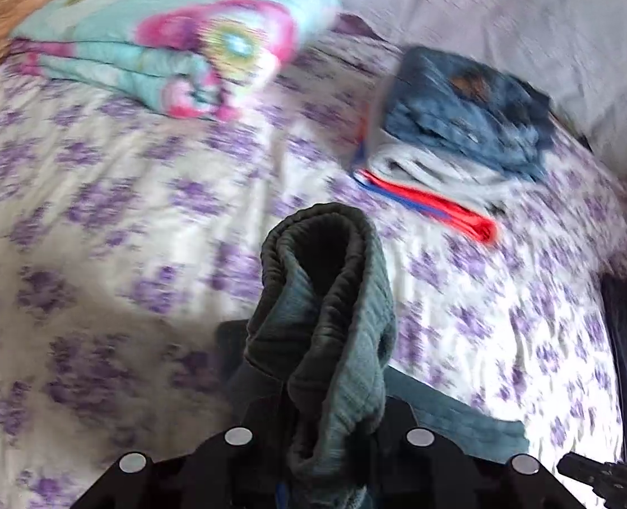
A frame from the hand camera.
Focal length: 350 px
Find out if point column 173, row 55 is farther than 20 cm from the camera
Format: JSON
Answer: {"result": true}
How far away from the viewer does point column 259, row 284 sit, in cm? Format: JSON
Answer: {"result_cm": 28.6}
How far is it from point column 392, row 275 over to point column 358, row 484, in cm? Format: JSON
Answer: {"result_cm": 27.3}
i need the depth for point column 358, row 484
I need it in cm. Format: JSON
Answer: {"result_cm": 7.4}
